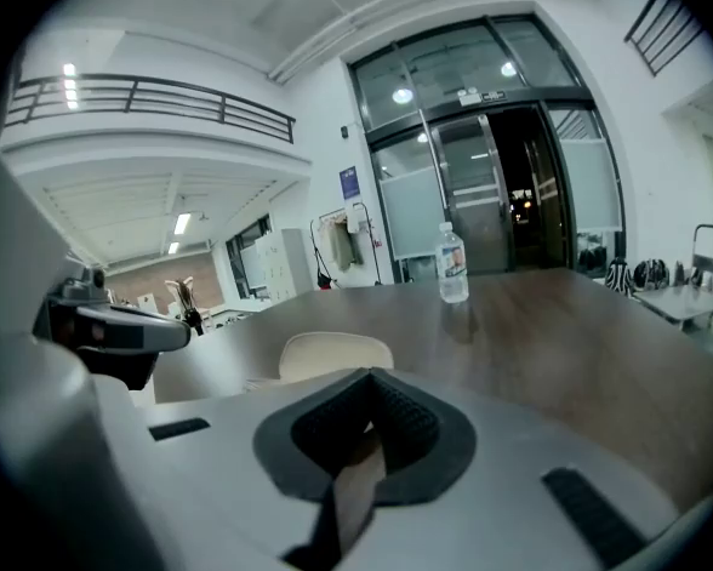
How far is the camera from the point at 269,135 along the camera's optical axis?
2441mm

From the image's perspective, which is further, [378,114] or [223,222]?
[223,222]

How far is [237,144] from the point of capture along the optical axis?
1.865 meters

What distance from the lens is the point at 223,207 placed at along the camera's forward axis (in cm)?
378.2

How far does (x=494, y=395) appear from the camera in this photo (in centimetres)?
15.3

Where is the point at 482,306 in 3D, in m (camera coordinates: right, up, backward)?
(0.288, -0.049, -0.366)

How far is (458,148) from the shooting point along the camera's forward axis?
1869 millimetres

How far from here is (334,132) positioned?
244.1cm

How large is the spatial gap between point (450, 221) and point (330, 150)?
2186 millimetres

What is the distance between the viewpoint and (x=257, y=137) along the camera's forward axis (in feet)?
6.702

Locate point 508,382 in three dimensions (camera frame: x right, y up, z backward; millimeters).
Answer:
(177, -117, -161)

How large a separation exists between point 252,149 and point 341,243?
1.892 meters

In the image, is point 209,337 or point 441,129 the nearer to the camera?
point 209,337

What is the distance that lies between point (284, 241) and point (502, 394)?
342.9 cm

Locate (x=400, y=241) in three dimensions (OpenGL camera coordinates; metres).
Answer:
(0.689, 0.686, -2.758)

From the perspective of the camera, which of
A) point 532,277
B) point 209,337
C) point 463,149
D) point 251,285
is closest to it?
point 532,277

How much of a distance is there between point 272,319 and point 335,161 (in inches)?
112.31

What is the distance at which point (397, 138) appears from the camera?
7.472 ft

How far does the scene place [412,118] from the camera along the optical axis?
1981 millimetres

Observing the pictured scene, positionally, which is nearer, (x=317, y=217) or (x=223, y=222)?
(x=317, y=217)

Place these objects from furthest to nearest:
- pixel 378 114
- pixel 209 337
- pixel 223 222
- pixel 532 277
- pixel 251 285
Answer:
1. pixel 251 285
2. pixel 223 222
3. pixel 378 114
4. pixel 209 337
5. pixel 532 277

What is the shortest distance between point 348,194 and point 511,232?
2345mm

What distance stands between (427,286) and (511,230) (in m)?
2.207
